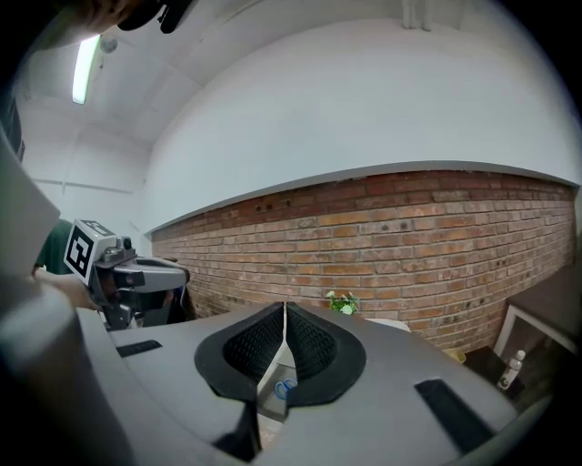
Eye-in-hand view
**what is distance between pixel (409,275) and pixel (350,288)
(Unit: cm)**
approx 27.6 centimetres

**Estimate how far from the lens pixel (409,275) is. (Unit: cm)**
Around 47.7 centimetres.

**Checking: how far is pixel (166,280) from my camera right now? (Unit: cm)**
14.4 centimetres, roughly.

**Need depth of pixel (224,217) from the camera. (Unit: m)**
0.934 metres from the camera.

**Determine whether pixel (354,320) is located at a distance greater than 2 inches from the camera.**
yep

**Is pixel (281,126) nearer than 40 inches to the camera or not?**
yep

